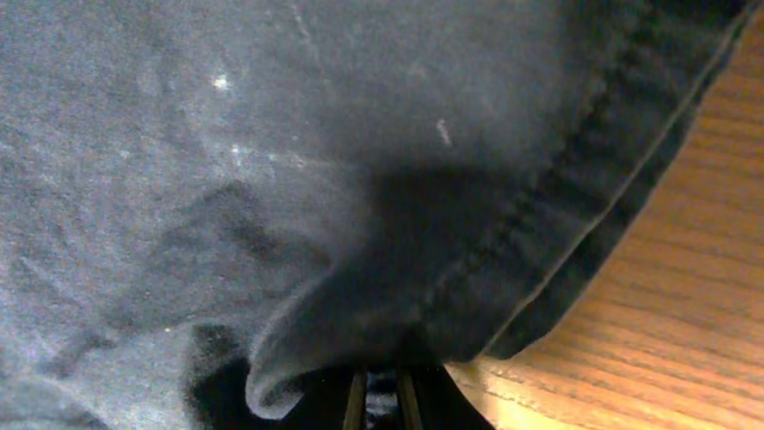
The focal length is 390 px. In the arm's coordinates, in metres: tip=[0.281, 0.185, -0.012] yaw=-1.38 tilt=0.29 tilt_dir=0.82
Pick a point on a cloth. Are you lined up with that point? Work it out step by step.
Cloth: pixel (325, 183)
Going straight down, the gripper lands at: (377, 355)
Error right in the image ≈ -0.013 m
Error up in the image ≈ 0.042 m
Image right, in the arm's axes = (cos(yaw), sin(yaw)) = (cos(-1.38), sin(-1.38)) = (0.190, -0.982)
Image up, in the arm's axes = (-sin(yaw), cos(yaw)) = (0.982, 0.190)
Move = error right * image right + error up * image up = -0.013 * (0.190, -0.982) + 0.042 * (0.982, 0.190) = (0.039, 0.021) m
Goal = tip + move = (0.281, 0.185) + (0.039, 0.021) = (0.320, 0.206) m
Length of the move = sqrt(0.039^2 + 0.021^2) = 0.044 m
Lined up (within 0.02 m)? 0.044 >= 0.02, so no
